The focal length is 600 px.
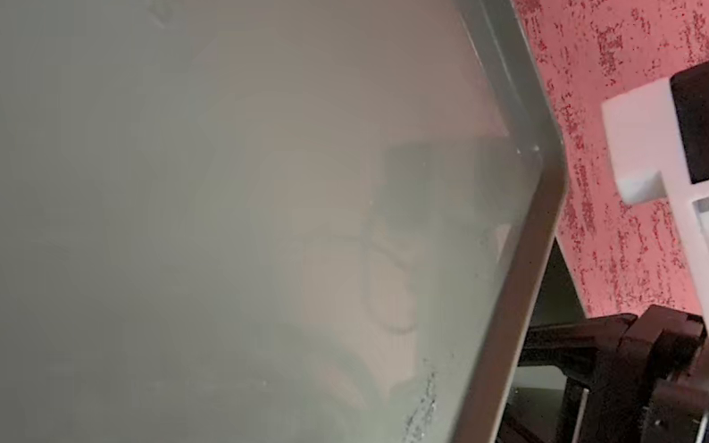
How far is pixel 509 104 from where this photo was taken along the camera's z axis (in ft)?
0.557

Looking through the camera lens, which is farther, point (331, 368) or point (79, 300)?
point (331, 368)

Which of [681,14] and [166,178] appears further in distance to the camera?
[681,14]

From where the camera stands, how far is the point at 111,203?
76mm

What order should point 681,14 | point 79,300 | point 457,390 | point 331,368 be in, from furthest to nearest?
point 681,14 → point 457,390 → point 331,368 → point 79,300

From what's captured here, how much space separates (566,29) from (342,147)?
0.624 meters

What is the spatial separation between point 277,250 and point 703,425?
5.27 inches

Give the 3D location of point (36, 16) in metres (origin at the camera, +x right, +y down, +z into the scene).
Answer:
(-0.035, -0.021, 0.072)

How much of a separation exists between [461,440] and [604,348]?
0.084 metres

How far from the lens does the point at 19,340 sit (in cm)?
6.5

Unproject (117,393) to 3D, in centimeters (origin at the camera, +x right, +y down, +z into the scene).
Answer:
(-2.9, 2.0, 7.3)

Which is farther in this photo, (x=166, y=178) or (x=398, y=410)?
(x=398, y=410)

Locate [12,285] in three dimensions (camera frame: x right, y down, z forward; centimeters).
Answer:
(-3.6, 0.7, 6.6)

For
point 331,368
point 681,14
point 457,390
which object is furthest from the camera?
point 681,14

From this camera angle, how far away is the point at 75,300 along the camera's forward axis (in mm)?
71

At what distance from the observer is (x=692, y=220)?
0.171 m

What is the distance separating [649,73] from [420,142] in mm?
590

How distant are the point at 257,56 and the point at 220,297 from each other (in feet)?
0.118

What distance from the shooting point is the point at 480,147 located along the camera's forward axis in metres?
0.154

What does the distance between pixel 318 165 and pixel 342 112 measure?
0.012 metres

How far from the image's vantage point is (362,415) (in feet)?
0.356

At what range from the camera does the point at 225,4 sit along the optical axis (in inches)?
3.70

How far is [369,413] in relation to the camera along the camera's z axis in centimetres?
11.0
